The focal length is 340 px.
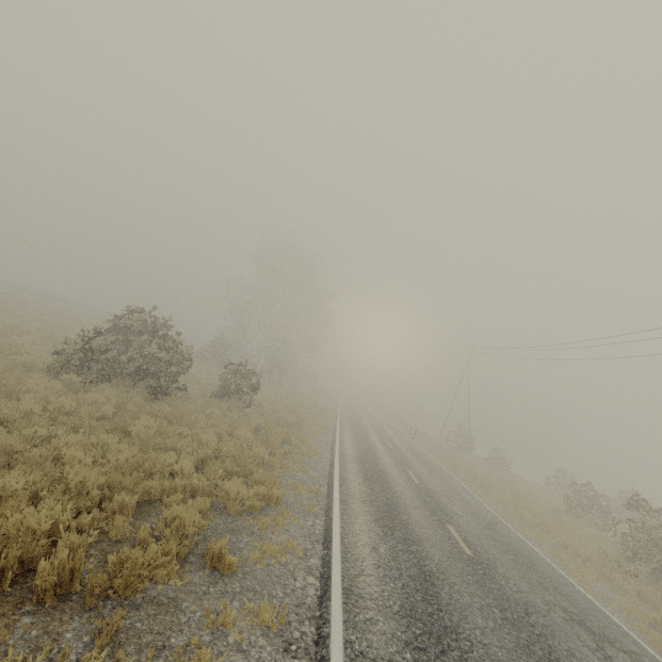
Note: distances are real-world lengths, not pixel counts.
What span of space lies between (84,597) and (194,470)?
185 inches

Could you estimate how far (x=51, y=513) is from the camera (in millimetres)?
5115

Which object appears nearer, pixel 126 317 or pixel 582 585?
pixel 582 585

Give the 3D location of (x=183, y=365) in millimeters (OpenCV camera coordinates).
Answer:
(-6456, 1538, 14929)

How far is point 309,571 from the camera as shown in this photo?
20.0 feet

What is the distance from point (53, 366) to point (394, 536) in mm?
12603

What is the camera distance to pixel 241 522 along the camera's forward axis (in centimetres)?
699

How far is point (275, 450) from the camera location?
11949mm

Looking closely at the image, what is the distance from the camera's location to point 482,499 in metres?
16.8

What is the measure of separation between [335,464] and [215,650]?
9748 millimetres

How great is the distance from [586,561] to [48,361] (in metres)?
22.2

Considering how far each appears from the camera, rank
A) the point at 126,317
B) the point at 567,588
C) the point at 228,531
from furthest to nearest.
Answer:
the point at 126,317
the point at 567,588
the point at 228,531

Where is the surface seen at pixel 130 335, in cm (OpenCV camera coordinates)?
(-909, 24, 1544)

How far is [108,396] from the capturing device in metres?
12.0

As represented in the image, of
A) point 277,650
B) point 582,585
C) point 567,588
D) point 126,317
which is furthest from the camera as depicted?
point 126,317

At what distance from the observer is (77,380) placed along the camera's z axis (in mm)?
11766

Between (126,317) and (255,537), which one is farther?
(126,317)

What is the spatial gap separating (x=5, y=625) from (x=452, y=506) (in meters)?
12.8

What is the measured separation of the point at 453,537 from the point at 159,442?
852cm

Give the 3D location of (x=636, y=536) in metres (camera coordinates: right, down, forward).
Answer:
(11.23, 7.59, 12.50)

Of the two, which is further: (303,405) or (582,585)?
(303,405)

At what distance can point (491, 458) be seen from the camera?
32.3 metres
